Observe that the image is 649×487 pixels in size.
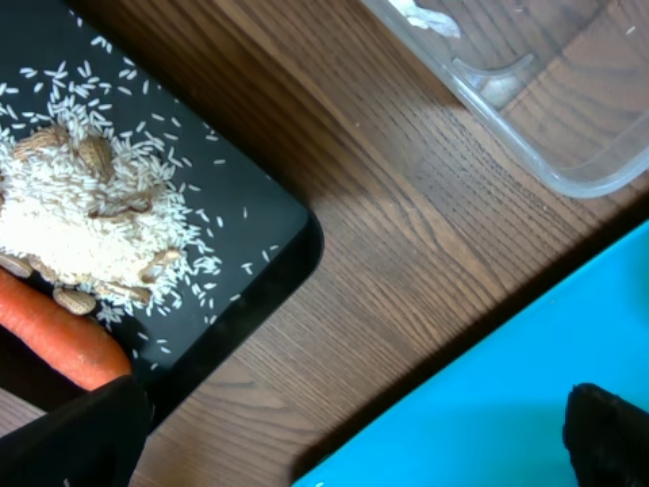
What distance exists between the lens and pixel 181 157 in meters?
0.231

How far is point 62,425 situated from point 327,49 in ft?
0.619

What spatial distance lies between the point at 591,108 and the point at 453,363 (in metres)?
0.164

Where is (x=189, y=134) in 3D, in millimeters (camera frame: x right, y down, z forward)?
(-67, -55, 226)

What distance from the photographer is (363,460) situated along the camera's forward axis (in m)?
0.313

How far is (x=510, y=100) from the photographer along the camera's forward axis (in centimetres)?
21.4

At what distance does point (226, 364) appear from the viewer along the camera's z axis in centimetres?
28.7

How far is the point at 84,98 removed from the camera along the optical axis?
8.67 inches

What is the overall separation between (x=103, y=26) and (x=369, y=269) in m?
0.179

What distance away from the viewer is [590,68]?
0.679 feet

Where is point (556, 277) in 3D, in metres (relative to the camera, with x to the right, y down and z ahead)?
(0.139, 0.021, 0.253)

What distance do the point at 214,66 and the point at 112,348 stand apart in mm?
168

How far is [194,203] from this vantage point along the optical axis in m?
0.240

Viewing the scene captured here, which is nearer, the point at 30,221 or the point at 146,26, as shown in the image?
the point at 146,26

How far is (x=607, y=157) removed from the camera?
5.24 inches

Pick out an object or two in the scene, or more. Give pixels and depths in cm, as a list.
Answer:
- black tray [249, 232]: 24.6 cm
- carrot [18, 318]: 24.8 cm

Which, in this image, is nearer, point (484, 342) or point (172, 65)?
point (172, 65)

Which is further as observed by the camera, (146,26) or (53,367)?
(53,367)
